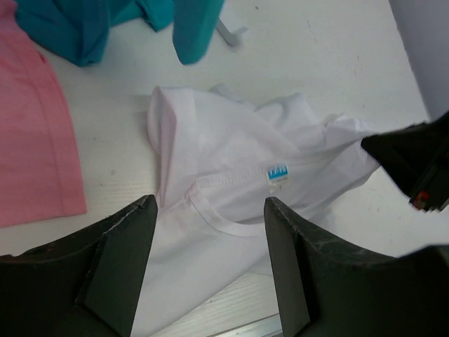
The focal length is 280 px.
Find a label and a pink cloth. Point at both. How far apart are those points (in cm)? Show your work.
Label: at (278, 177), depth ≈ 29.5 cm
Pink cloth: at (41, 179), depth ≈ 28.9 cm
Difference across the image ≈ 25.2 cm
Depth difference = 29.5 - 28.9 = 0.6 cm
Total distance = sqrt(difference across the image^2 + depth difference^2) = sqrt(25.2^2 + 0.6^2) = 25.2 cm
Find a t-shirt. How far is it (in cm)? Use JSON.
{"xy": [231, 154], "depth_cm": 35.1}
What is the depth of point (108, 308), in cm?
9.0
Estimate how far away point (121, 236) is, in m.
0.101
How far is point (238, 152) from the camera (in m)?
0.355
